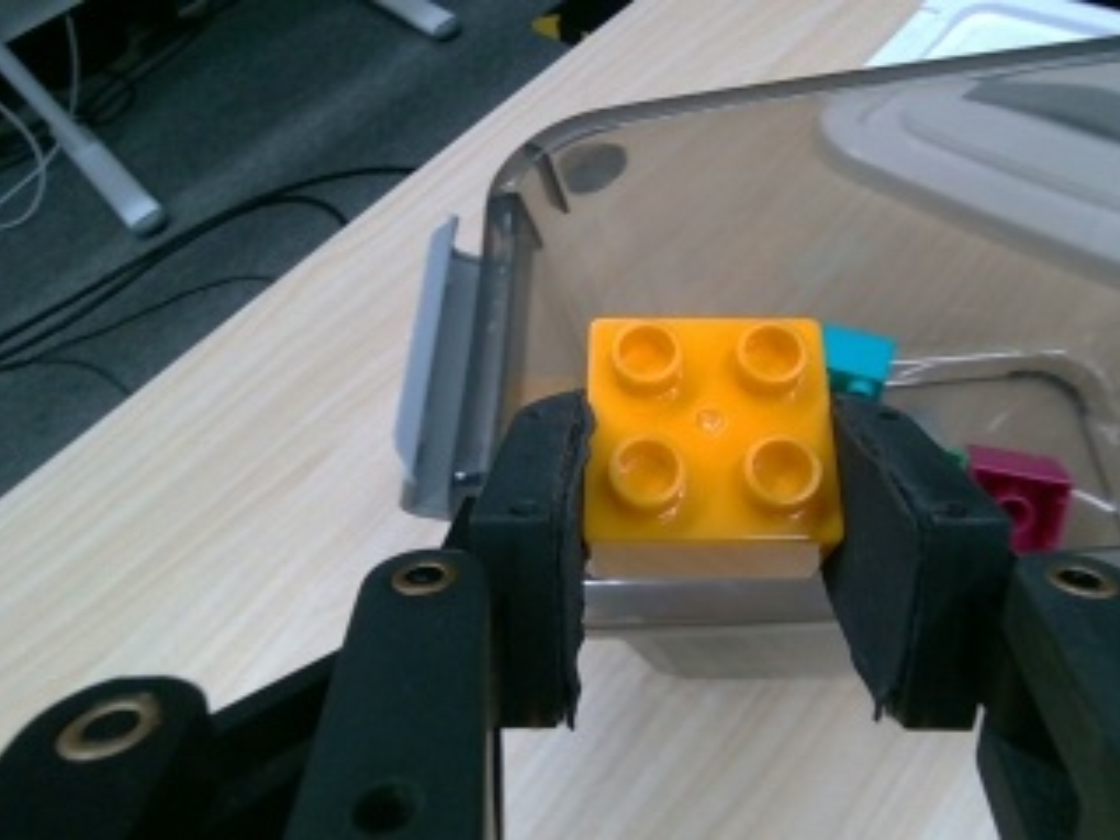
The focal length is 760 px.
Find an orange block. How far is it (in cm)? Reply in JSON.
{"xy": [708, 474], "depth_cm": 9.7}
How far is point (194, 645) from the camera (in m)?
0.30
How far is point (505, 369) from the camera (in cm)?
19.6
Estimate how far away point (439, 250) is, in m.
0.22
